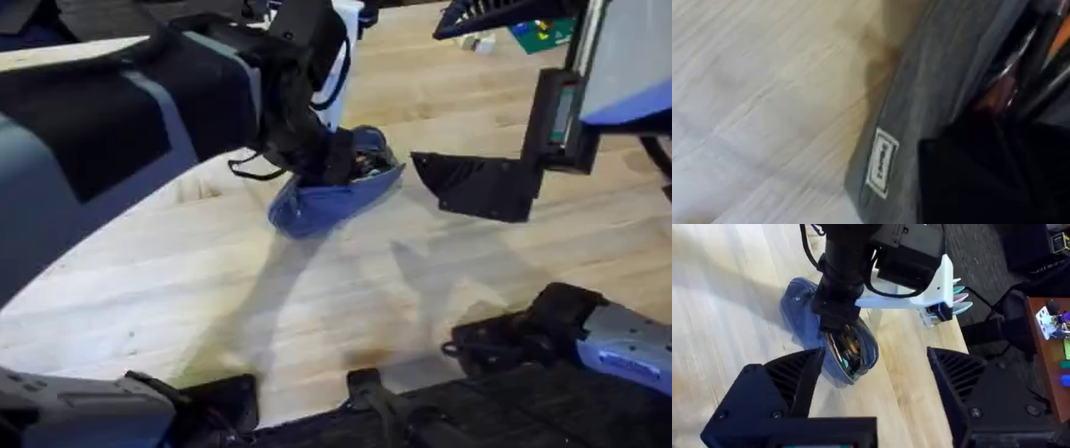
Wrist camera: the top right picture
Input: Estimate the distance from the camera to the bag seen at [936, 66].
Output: 205 mm
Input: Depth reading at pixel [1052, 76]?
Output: 204 mm
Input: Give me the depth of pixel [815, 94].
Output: 253 mm
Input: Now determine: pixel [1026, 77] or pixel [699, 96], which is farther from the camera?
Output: pixel [699, 96]
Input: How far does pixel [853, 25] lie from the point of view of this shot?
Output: 241 mm
